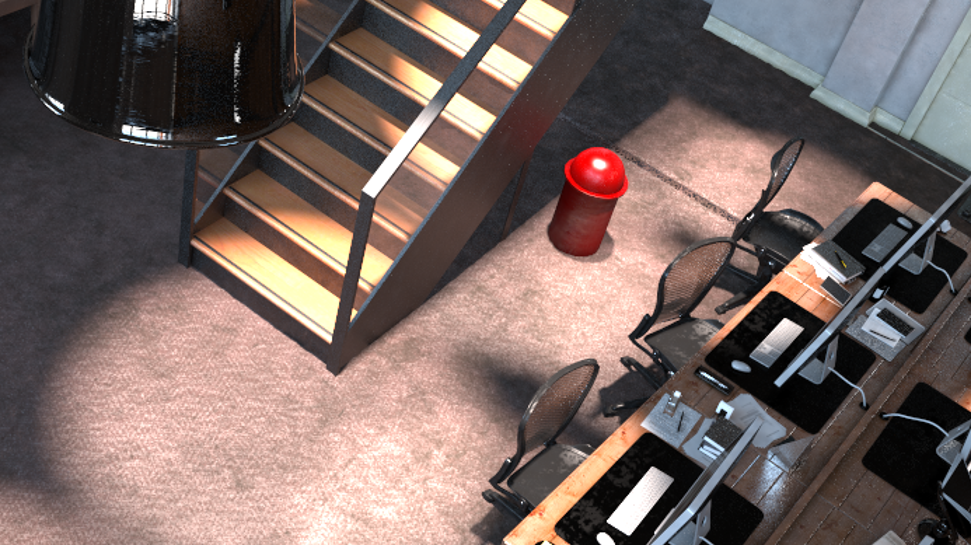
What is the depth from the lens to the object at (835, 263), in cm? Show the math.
Edges: (809, 243), (850, 280)
Actual size across the line of sight ≈ 32.9 cm
Size in pixels = √((850 − 809)² + (280 − 243)²) = 55 px
Focal length ≈ 1240 px
Depth = focal length × actual size / size in pixels = 1240 × 32.9 / 55 = 741.7 cm
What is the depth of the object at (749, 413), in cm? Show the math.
Edges: (733, 398), (776, 441)
Actual size across the line of sight ≈ 30.4 cm
Size in pixels = √((776 − 733)² + (441 − 398)²) = 61 px
Depth = focal length × actual size / size in pixels = 1240 × 30.4 / 61 = 618.0 cm
